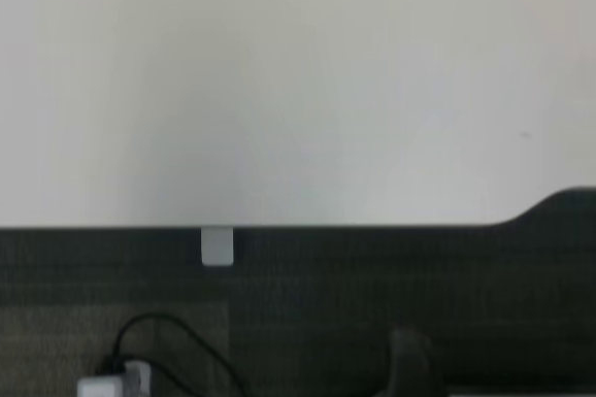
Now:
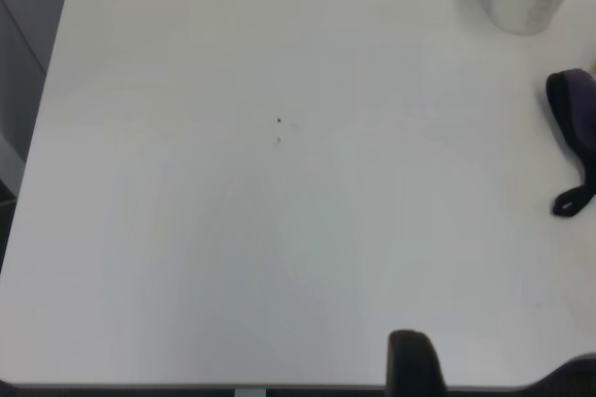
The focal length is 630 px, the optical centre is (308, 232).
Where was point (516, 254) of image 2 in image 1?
[508, 75]
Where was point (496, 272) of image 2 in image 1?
[484, 98]
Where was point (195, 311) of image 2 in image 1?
[144, 145]
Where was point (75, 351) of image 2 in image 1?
[12, 190]
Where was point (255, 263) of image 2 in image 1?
[209, 87]
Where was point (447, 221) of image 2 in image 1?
[433, 34]
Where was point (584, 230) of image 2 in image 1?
[587, 45]
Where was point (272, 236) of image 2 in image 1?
[229, 54]
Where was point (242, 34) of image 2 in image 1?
out of view
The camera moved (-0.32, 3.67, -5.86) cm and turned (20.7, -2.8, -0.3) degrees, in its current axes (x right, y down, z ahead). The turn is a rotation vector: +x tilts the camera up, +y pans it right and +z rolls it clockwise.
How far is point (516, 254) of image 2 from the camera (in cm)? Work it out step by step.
In image 1: (508, 75)
Lens distortion: small
Corrected for the turn = (508, 75) rotated by (-20.7, 2.8, 0.3) degrees = (538, 307)
Disparity in y = 307 - 254 = 53 px
Pixels from centre = 307 - 232 = 75 px
Depth = (focal length * move down - pixels from centre * move ahead) / disparity = (630 * 3.67 - 75 * (-5.86)) / 53 = (2312.1 - (-439.5)) / 53 = 2751.6 / 53 = 51.9 cm
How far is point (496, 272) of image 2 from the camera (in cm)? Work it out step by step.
In image 1: (484, 98)
Lens distortion: small
Corrected for the turn = (484, 98) rotated by (-20.7, 2.8, 0.3) degrees = (516, 329)
Disparity in y = 329 - 272 = 57 px
Pixels from centre = 329 - 232 = 97 px
Depth = (focal length * move down - pixels from centre * move ahead) / disparity = (630 * 3.67 - 97 * (-5.86)) / 57 = (2312.1 - (-568.42)) / 57 = 2880.52 / 57 = 50.5 cm
